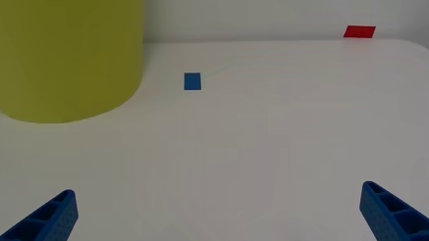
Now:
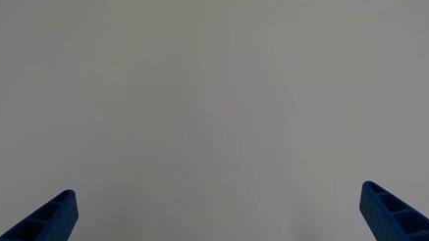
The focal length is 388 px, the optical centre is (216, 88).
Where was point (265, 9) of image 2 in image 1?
[198, 166]
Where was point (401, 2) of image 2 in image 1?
[355, 96]
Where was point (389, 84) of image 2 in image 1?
out of view
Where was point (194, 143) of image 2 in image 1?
out of view
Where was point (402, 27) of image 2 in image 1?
[367, 139]
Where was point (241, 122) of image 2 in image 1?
out of view
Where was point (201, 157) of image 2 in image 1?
out of view
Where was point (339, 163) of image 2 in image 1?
out of view
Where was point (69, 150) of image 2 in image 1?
out of view
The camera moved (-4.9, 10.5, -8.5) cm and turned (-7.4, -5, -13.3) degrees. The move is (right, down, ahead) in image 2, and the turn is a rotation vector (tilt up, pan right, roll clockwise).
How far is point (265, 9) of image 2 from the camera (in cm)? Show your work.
Match in image 1: (198, 166)
Lens distortion: small
Corrected for the turn = (198, 166) rotated by (7.4, 5, 13.3) degrees = (220, 113)
Parallax in y = 113 - 9 = 104 px
Pixels from centre = 113 - 88 = 25 px
Depth = (focal length * move down - pixels from centre * move ahead) / parallax = (388 * 10.5 - 25 * (-8.5)) / 104 = (4074 - (-212.5)) / 104 = 4286.5 / 104 = 41.2 cm
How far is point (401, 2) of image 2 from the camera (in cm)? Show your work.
Match in image 1: (355, 96)
Lens distortion: small
Corrected for the turn = (355, 96) rotated by (7.4, 5, 13.3) degrees = (394, 83)
Parallax in y = 83 - 2 = 81 px
Pixels from centre = 83 - 88 = -5 px
Depth = (focal length * move down - pixels from centre * move ahead) / parallax = (388 * 10.5 - (-5) * (-8.5)) / 81 = (4074 - 42.5) / 81 = 4031.5 / 81 = 49.8 cm
